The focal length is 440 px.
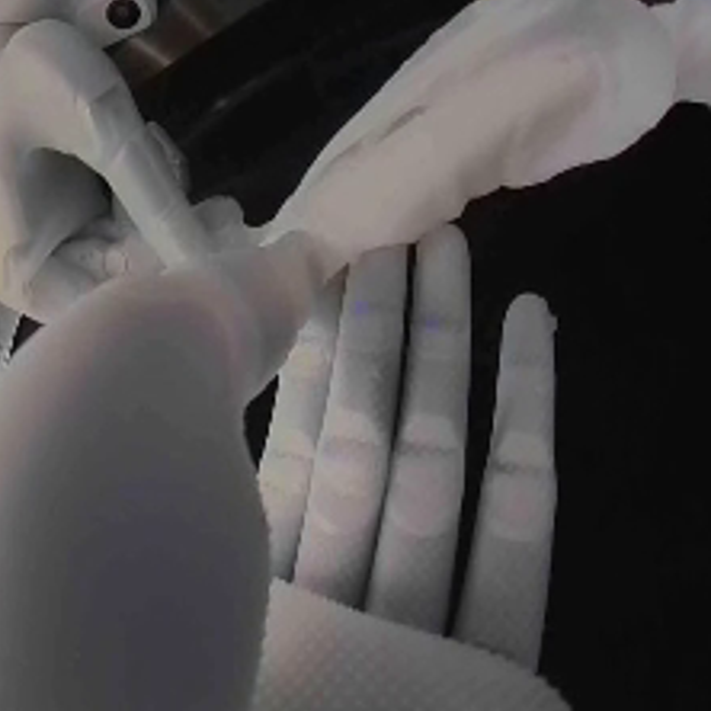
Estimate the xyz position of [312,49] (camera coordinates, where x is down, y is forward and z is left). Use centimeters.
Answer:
(-64.1, 105.4, 7.5)

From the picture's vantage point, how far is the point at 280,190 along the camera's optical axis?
95.7 cm

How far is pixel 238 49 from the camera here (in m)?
1.094

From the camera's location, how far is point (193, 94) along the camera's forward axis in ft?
3.723

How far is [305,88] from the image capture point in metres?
1.029

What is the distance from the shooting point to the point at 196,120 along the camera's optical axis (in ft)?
3.831

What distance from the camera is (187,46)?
106.9cm

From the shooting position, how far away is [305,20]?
1.064 metres

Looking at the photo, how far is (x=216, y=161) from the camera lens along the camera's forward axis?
3.574 ft

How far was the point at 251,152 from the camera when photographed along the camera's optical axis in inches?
41.05
